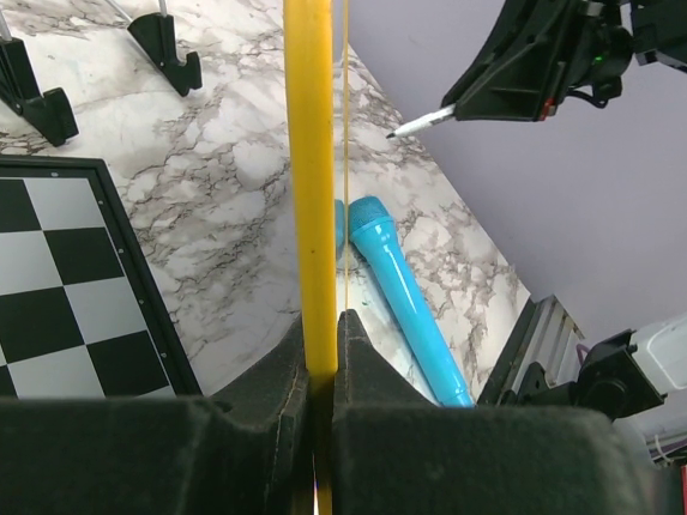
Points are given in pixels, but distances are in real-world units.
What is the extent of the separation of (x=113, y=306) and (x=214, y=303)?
0.270 feet

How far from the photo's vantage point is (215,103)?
46.4cm

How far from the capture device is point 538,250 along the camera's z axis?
78.2 cm

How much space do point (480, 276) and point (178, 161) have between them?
444mm

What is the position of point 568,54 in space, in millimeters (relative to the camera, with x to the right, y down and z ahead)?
(181, -163, 371)

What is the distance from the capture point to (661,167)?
657 millimetres

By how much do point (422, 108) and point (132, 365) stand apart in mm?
681

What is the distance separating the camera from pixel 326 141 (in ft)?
0.239

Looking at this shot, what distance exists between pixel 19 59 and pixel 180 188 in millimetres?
129

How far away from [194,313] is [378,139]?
428mm

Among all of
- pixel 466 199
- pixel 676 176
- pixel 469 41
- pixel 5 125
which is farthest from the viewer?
pixel 466 199

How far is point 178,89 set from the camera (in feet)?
1.412

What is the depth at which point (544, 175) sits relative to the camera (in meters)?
0.740

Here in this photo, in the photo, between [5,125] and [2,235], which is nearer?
[2,235]

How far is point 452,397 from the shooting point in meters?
0.440

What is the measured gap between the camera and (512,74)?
367mm

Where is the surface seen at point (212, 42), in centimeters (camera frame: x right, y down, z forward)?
(-14.3, -23.6, 51.6)

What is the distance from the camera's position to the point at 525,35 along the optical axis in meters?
0.363

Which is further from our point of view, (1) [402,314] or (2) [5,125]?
(1) [402,314]

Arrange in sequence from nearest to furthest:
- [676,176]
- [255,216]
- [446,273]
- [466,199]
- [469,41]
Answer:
[255,216] < [446,273] < [676,176] < [469,41] < [466,199]

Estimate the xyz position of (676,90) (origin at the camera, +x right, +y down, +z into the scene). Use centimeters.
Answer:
(44.9, -22.5, 62.0)

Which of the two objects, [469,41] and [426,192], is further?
[469,41]

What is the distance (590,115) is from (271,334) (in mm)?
591
